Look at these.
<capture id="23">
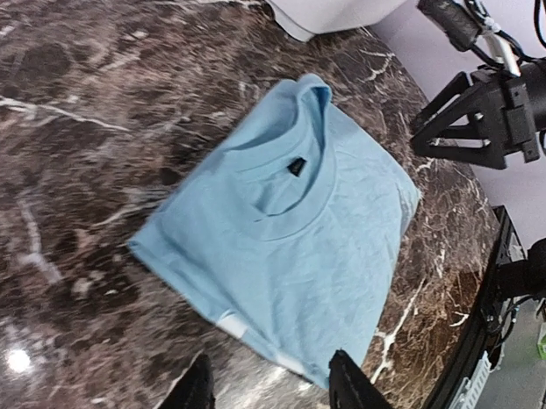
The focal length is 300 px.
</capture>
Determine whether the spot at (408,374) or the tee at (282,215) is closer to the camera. the tee at (282,215)
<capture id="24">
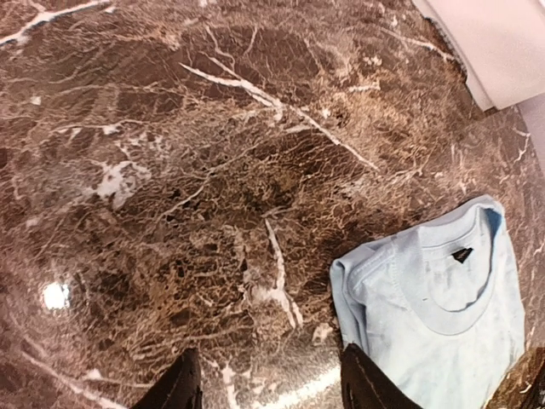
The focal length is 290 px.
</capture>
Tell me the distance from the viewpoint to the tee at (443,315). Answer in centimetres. 18.7 centimeters
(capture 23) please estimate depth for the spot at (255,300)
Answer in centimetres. 21.2 centimeters
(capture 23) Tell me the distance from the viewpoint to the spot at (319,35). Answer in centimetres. 40.8 centimeters
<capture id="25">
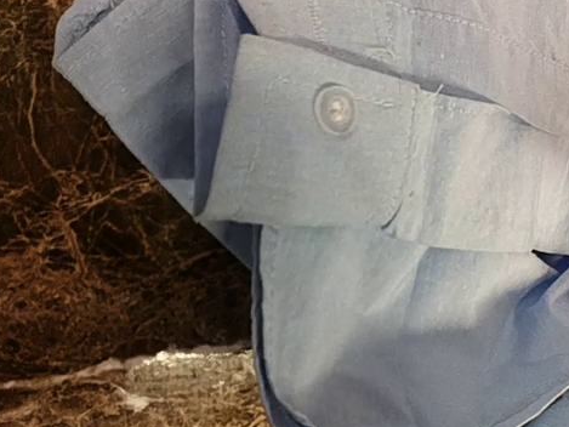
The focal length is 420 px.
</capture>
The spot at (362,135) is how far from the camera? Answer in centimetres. 10.1 centimeters
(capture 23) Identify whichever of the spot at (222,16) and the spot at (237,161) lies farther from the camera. the spot at (222,16)
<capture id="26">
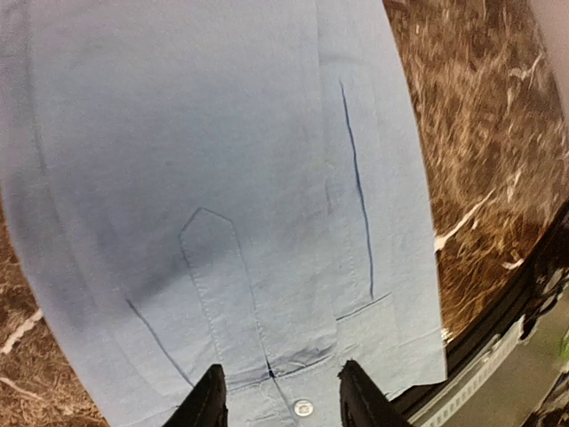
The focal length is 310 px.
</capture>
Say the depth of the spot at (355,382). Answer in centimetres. 7.5 centimeters
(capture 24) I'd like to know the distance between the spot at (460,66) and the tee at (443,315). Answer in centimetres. 36.6 centimeters
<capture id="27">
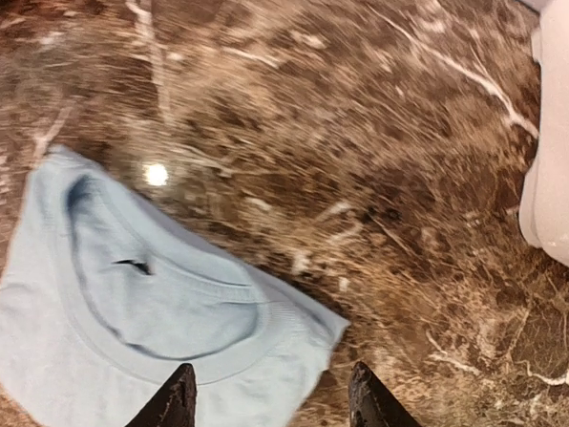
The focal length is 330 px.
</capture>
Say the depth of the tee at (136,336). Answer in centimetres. 18.3 centimeters
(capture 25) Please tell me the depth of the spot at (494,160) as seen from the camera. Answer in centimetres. 13.3 centimeters
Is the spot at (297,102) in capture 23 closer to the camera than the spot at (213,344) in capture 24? no
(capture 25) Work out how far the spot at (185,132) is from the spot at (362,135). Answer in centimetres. 4.4 centimeters
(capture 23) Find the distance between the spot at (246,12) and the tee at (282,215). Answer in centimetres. 29.3 centimeters
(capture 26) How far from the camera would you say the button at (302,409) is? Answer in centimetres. 18.4 centimeters
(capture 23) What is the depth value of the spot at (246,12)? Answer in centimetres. 35.1 centimeters
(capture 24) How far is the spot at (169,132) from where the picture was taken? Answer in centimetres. 17.1 centimeters
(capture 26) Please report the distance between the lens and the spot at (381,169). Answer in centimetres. 18.5 centimeters
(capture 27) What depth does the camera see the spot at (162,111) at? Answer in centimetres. 22.4 centimeters
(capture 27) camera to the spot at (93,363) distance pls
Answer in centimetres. 18.4 centimeters
